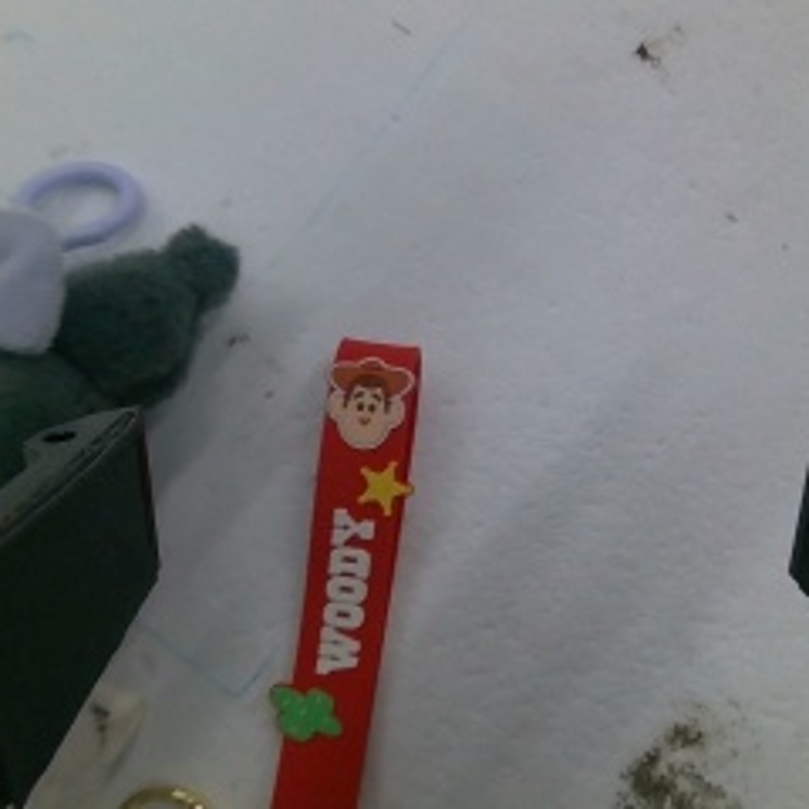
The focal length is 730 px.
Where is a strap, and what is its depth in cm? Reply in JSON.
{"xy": [325, 702], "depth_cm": 14.4}
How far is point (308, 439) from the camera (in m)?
0.158
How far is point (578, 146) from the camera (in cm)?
16.6
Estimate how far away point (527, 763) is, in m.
0.145
